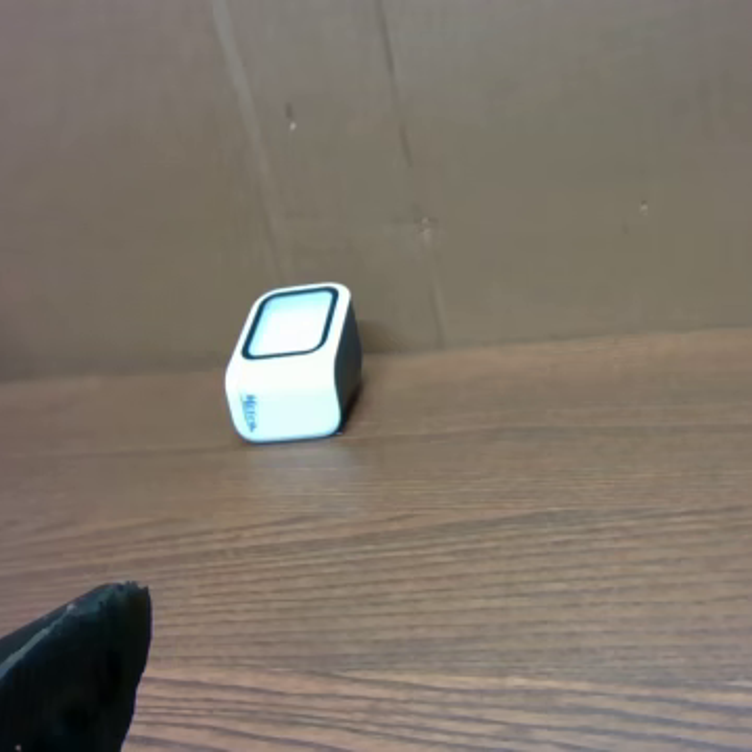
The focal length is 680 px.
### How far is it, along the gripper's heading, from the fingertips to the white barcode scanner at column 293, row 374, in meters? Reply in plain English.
Moving straight along its axis, the tool tip reaches the level of the white barcode scanner at column 293, row 374 after 0.389m.

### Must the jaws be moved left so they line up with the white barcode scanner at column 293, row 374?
yep

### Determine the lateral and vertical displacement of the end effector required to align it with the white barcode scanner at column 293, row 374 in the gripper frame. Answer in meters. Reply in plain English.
In the gripper's frame, pointing the fingers straight at the white barcode scanner at column 293, row 374 calls for a shift of 0.139m left and 0.141m down.

